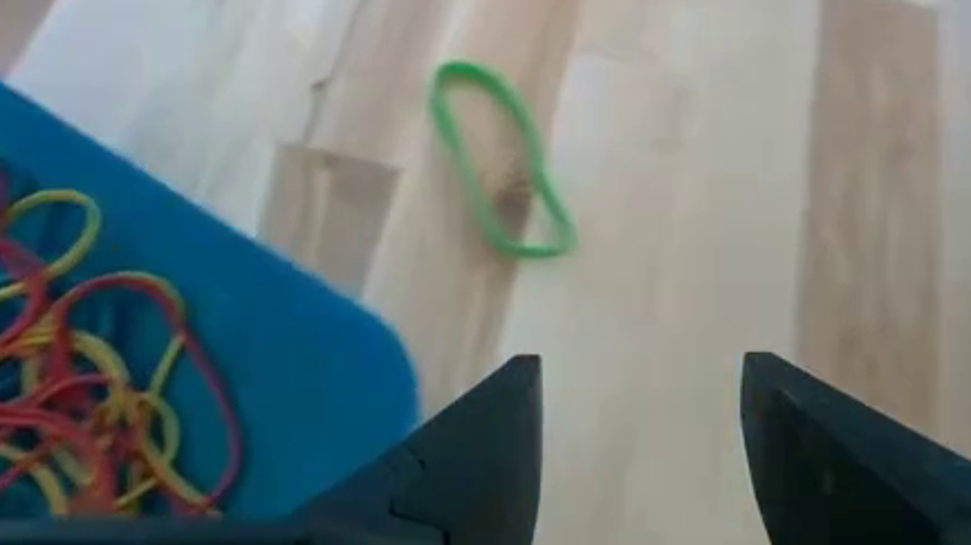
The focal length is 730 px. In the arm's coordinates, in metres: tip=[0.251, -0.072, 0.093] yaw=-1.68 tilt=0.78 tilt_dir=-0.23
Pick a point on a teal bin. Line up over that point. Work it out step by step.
Teal bin: pixel (312, 362)
Where the gripper would land: (575, 479)
Error right in the picture: about -0.075 m
Error up in the picture: about 0.030 m
Picture right, in the arm's axes = (cos(yaw), sin(yaw)) = (cos(-1.68), sin(-1.68)) = (-0.109, -0.994)
Picture up, in the arm's axes = (-sin(yaw), cos(yaw)) = (0.994, -0.109)
Move = error right * picture right + error up * picture up = -0.075 * (-0.109, -0.994) + 0.030 * (0.994, -0.109) = (0.038, 0.071) m
Target = tip + move = (0.251, -0.072) + (0.038, 0.071) = (0.289, -0.001) m
Distance to move = sqrt(0.038^2 + 0.071^2) = 0.081 m
Already lined up (within 0.02 m)? 0.081 >= 0.02, so no
